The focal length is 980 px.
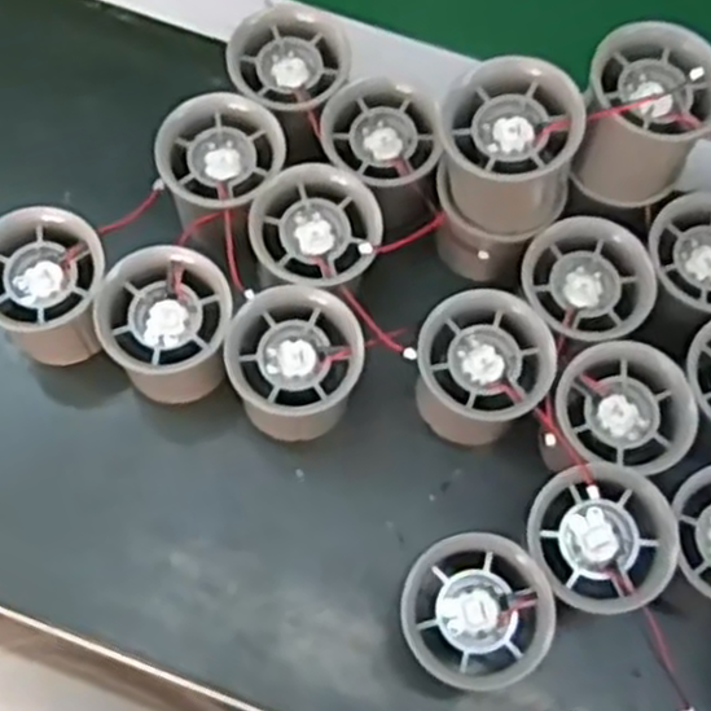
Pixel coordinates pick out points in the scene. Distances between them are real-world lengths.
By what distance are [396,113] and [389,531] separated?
19.0 centimetres

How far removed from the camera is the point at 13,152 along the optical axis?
19.38 inches

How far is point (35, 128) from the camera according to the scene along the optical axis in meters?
0.50

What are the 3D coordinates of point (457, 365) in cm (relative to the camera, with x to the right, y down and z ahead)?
(4.3, 0.4, 41.6)

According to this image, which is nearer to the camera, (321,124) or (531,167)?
(531,167)

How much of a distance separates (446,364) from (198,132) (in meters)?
0.15

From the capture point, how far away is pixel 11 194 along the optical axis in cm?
48.5

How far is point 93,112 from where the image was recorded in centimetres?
50.1

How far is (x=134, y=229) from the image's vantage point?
467mm

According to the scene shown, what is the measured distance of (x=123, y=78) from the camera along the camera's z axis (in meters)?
0.51

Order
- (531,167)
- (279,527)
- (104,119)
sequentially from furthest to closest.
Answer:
1. (104,119)
2. (279,527)
3. (531,167)

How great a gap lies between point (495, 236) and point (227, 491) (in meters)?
0.17

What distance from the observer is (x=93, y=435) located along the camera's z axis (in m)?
0.44

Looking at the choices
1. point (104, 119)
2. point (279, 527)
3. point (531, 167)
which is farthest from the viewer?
point (104, 119)

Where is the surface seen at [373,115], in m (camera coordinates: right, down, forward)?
(0.008, -0.110, 0.451)

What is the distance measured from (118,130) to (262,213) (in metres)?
0.12

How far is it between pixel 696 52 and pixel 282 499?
25.6cm

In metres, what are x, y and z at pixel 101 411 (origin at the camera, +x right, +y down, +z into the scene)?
(-0.115, 0.025, 0.443)

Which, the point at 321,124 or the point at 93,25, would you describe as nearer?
the point at 321,124

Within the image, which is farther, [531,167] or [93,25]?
[93,25]

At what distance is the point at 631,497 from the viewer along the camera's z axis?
390mm

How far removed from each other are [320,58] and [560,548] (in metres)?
0.25

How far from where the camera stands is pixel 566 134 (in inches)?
15.44
